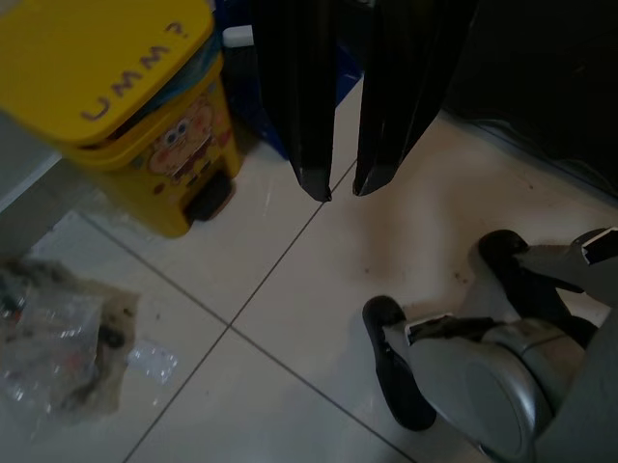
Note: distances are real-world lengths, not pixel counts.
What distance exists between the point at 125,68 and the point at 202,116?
11.5cm

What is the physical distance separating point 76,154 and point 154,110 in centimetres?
9.2

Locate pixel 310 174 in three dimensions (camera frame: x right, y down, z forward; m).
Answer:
(0.000, -0.014, 0.086)

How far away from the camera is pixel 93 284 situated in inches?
23.99

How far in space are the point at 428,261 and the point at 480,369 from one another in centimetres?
42.2

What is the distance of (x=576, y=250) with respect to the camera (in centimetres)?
48.4

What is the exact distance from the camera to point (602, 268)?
446mm

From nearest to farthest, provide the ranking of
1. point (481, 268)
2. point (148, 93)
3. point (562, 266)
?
1. point (148, 93)
2. point (562, 266)
3. point (481, 268)

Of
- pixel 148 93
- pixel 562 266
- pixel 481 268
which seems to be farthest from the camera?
pixel 481 268

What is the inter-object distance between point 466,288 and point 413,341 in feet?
0.953

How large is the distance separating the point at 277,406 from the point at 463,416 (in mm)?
344

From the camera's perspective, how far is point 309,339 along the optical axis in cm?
61.3

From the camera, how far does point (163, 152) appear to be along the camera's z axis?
0.468 metres

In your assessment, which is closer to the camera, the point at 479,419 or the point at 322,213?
the point at 479,419

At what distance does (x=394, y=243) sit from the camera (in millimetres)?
680

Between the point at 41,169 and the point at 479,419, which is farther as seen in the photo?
the point at 41,169

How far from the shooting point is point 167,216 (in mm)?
583

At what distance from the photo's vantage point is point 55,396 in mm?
473

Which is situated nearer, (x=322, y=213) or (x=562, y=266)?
(x=562, y=266)

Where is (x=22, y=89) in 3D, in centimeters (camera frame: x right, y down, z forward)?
(-28.8, -15.0, 38.0)

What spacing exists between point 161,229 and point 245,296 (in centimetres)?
17.5

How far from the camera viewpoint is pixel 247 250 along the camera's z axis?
655 millimetres

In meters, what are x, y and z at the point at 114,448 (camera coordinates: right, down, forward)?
(-0.276, 0.297, 0.535)
